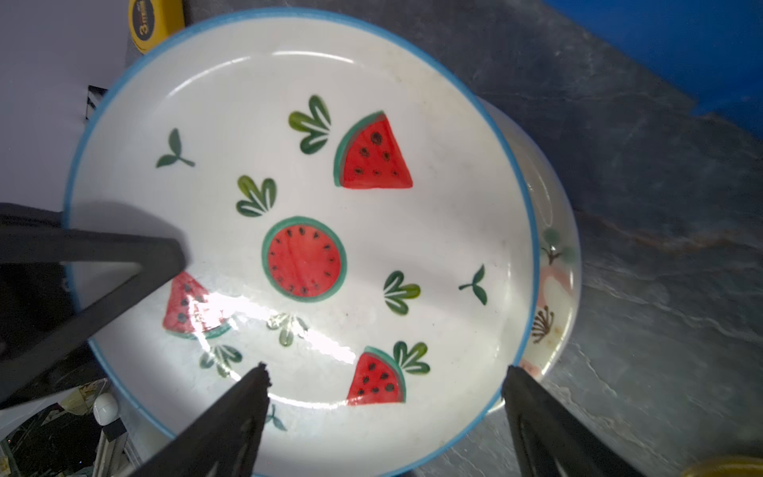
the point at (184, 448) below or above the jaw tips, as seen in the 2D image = below
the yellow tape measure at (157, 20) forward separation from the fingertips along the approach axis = 23.7 cm
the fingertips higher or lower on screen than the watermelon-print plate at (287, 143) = lower
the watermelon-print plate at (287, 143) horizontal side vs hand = left
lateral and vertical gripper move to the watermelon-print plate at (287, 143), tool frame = 4.2 cm to the left; 6.6 cm up
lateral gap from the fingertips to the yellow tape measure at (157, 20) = 20.4 cm to the left
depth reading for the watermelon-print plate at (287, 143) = 11.9 cm
